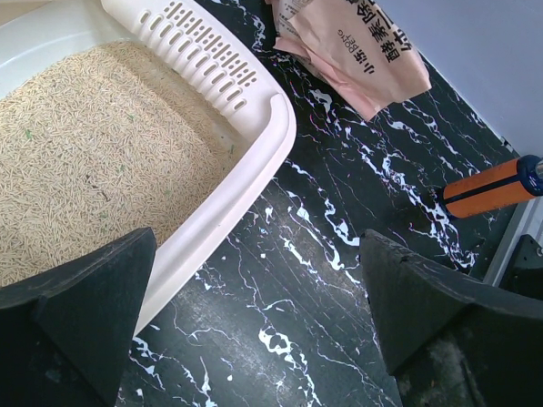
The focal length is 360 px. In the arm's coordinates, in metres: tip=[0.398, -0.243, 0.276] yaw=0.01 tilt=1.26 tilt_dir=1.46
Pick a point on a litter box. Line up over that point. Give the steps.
Litter box: at (24, 25)
Spot straight below the gripper: (183, 284)
Error right in the image ≈ -0.172 m
Error up in the image ≈ 0.230 m
Image right, in the arm's axes = (cos(yaw), sin(yaw)) = (cos(0.01), sin(0.01)) = (1.000, 0.010)
Image up, in the arm's axes = (-sin(yaw), cos(yaw)) = (-0.010, 1.000)
Move = error right × image right + error up × image up = -0.172 × (1.000, 0.010) + 0.230 × (-0.010, 1.000) = (-0.174, 0.228) m
New position = tip + move = (0.398, -0.243) + (-0.174, 0.228) = (0.224, -0.015) m
Length of the move = √((-0.174)² + 0.228²) = 0.287 m
Lined up before the move (within 0.02 m)? 0.287 ≥ 0.02, so no
